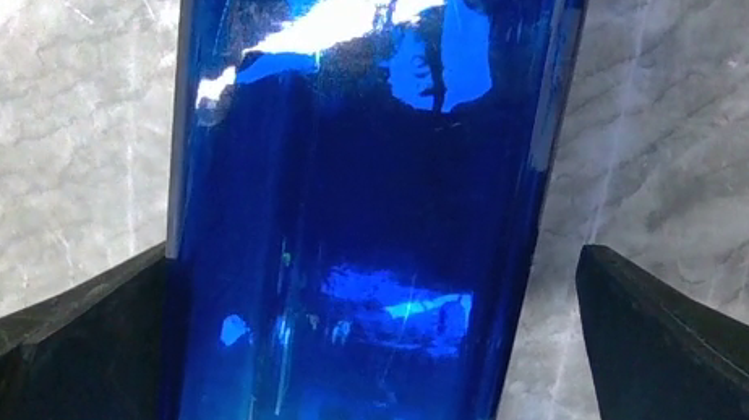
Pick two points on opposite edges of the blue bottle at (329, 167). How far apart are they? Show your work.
True span ~ 6.2 cm
Opposite edges: (175, 157), (545, 181)
Apparent span = sqrt((545 - 175)**2 + (181 - 157)**2) = 371 px
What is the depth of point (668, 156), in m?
0.16
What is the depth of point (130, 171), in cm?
18.0
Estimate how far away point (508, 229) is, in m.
0.12
